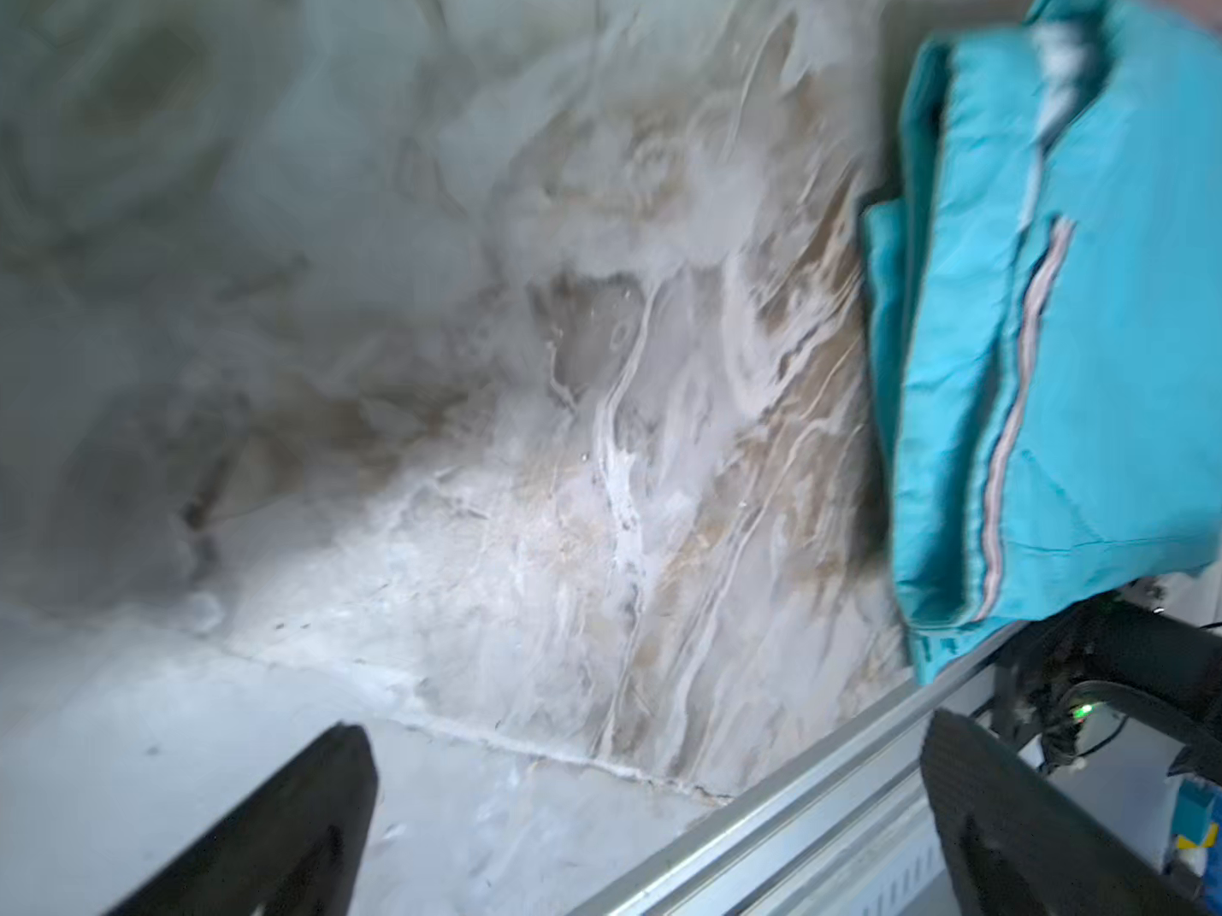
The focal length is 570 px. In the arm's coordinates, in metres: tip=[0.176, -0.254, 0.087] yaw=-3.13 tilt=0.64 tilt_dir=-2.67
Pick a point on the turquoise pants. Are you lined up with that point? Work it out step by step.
Turquoise pants: pixel (1127, 290)
Where the gripper would land if lowered straight down: (502, 567)
Gap right in the picture ~ 0.291 m
Gap up in the picture ~ 0.068 m
Picture right, in the arm's axes = (cos(yaw), sin(yaw)) = (cos(-3.13), sin(-3.13)) = (-1.000, -0.012)
Picture up, in the arm's axes = (-sin(yaw), cos(yaw)) = (0.012, -1.000)
Move = gap right * picture right + gap up * picture up = 0.291 * (-1.000, -0.012) + 0.068 * (0.012, -1.000) = (-0.290, -0.071) m
Goal = tip + move = (0.176, -0.254) + (-0.290, -0.071) = (-0.114, -0.325) m
Length of the move = sqrt((-0.290)**2 + (-0.071)**2) = 0.299 m
Lined up (within 0.02 m)? 0.299 >= 0.02, so no
